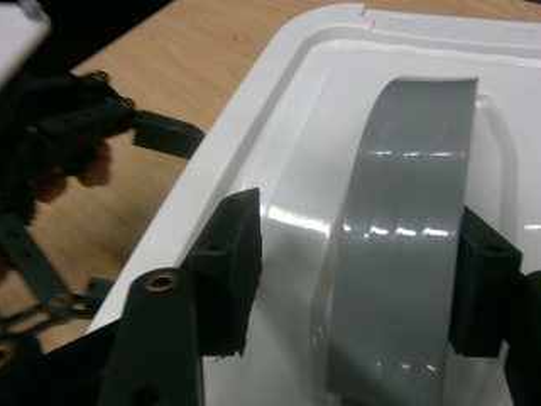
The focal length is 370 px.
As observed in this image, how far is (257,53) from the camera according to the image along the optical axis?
405 millimetres

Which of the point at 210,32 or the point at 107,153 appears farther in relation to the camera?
the point at 210,32

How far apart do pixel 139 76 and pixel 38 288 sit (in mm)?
331

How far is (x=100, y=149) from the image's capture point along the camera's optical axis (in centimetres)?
20.7

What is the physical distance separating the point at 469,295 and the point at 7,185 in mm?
177

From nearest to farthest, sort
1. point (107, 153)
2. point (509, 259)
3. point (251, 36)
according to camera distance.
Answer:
point (509, 259) → point (107, 153) → point (251, 36)

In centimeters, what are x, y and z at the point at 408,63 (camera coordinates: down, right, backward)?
(-6.9, 6.8, -17.7)

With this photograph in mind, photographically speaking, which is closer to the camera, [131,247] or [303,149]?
[303,149]

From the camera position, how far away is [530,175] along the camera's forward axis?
144mm

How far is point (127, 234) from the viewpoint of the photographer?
1.006 ft

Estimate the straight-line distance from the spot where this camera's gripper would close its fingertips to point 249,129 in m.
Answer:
0.078

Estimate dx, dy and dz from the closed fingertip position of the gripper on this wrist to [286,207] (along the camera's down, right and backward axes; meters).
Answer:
(-0.005, -0.011, -0.043)

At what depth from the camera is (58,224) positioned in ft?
1.074

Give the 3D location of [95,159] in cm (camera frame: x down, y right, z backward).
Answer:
(-2.3, -9.4, -20.6)

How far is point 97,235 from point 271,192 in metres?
0.208

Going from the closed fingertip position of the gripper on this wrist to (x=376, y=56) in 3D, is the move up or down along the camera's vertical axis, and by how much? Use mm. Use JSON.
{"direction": "up", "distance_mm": 79}

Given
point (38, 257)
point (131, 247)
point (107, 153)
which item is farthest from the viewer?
point (131, 247)

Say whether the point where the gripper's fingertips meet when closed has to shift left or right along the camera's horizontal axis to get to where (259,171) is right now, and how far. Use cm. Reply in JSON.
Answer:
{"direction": "left", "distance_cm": 2.3}

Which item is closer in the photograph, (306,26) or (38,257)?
(38,257)

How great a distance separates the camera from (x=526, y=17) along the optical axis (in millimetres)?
352

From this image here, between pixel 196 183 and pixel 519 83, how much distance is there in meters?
0.158

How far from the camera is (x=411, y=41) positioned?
179 millimetres

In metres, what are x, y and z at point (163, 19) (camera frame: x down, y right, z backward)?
(-0.237, -0.138, -0.485)

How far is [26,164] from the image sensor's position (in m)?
0.176

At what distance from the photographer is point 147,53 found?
17.62 inches

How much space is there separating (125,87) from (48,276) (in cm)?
31.8

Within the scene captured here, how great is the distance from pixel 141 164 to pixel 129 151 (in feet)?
0.079
